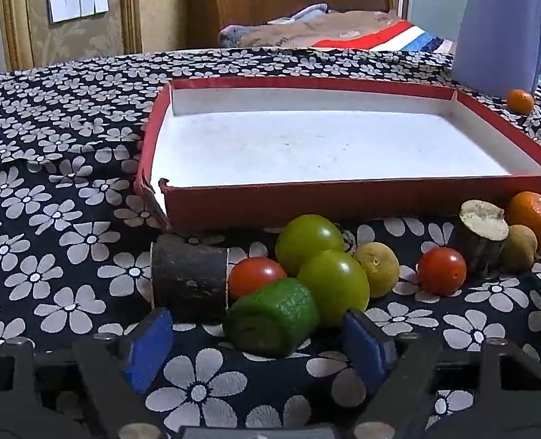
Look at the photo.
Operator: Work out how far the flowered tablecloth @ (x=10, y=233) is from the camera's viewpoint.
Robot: I'd estimate 22.0 centimeters.
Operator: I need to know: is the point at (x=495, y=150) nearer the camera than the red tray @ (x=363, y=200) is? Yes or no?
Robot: No
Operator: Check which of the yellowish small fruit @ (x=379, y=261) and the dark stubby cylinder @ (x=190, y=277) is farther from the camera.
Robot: The yellowish small fruit is the farther one.
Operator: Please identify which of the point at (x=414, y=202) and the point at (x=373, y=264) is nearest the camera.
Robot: The point at (x=373, y=264) is nearer the lens.
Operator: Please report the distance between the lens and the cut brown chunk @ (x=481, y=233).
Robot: I'd say 20.3 centimeters.
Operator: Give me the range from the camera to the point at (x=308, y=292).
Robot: Around 16.2 centimeters.
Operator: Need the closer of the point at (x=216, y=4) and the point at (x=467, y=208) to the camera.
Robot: Looks like the point at (x=467, y=208).
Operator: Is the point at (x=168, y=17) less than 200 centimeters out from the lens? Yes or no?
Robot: Yes
